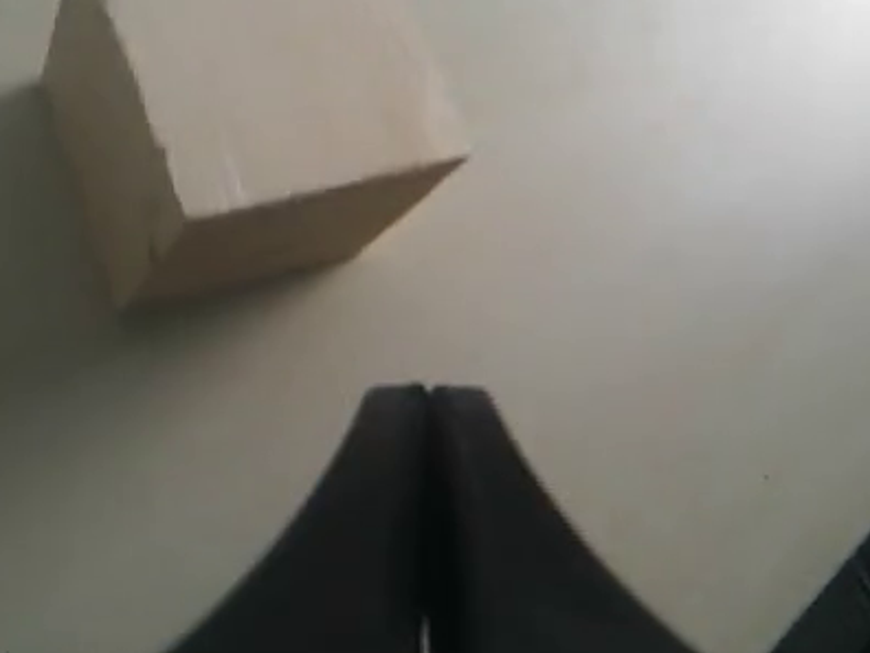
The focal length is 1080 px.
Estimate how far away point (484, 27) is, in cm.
40.5
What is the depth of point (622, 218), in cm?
39.4
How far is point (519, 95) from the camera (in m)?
0.398
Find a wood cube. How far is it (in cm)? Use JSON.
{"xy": [258, 117], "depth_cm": 25.1}
